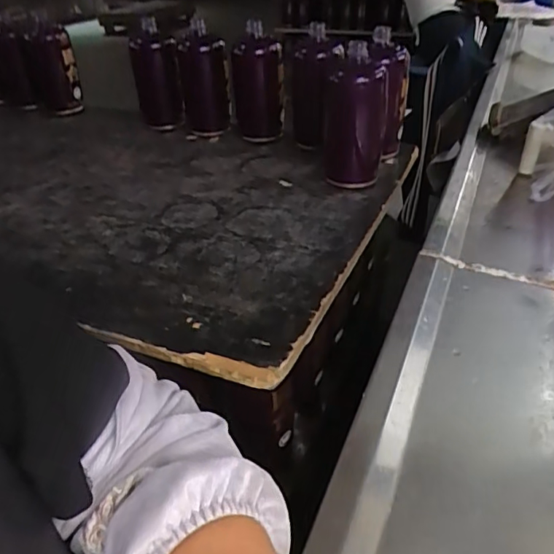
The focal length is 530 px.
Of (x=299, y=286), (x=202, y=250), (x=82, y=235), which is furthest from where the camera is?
(x=82, y=235)

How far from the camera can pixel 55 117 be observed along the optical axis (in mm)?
1091

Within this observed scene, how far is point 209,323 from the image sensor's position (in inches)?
20.11

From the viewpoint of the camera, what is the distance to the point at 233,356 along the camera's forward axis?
46.8cm

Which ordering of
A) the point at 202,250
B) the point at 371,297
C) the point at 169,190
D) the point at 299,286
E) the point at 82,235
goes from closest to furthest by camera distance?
the point at 299,286, the point at 202,250, the point at 82,235, the point at 169,190, the point at 371,297

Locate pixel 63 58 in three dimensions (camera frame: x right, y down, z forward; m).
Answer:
(-0.426, -0.435, 1.050)

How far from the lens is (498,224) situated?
0.739 meters

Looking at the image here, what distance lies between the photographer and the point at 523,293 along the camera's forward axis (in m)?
0.596

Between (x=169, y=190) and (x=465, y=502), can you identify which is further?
(x=169, y=190)

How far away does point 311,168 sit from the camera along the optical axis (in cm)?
78.6

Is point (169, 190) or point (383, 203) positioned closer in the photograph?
point (383, 203)

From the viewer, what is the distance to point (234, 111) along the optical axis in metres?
0.947

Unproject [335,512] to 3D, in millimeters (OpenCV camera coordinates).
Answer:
(40, 161, 361)

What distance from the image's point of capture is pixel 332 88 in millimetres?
719

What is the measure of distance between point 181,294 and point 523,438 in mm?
375

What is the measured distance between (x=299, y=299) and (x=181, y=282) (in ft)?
0.429

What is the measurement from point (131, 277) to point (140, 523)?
0.369 metres

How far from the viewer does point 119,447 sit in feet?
0.928

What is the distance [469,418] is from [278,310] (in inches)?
8.87

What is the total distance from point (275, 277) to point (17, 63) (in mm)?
865

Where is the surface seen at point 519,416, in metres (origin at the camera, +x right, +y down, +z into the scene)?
(0.239, 0.138, 0.521)

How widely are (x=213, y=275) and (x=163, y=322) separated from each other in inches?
3.76
